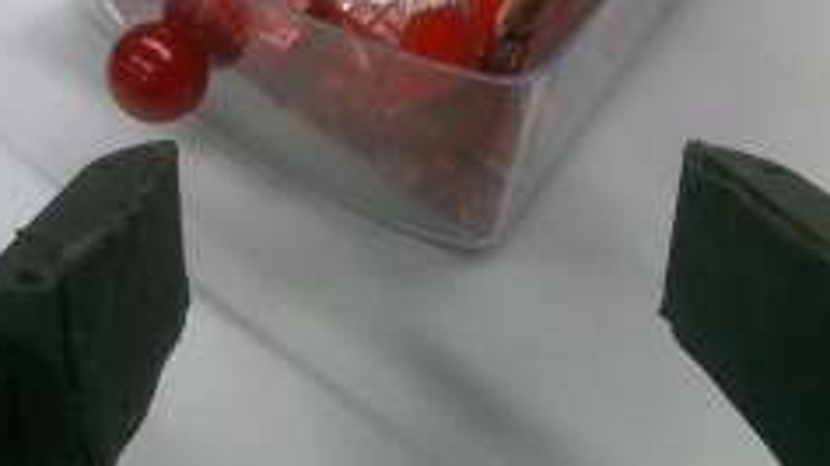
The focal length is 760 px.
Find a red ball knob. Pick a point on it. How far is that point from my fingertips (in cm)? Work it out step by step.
Where the fingertips would meet: pixel (416, 181), depth ≈ 11.2 cm
Red ball knob: pixel (159, 68), depth ≈ 12.8 cm
Forward = object depth - fingertip depth = 12.8 - 11.2 = 1.6 cm
Right of the fingertips ≈ -4.2 cm
Down from the fingertips ≈ -1.8 cm
Distance = √(forward² + right² + down²) = √(1.6² + (-4.2)² + (-1.8)²) = 4.8 cm
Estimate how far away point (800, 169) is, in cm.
17.1
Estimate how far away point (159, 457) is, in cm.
12.4
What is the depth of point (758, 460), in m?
0.130
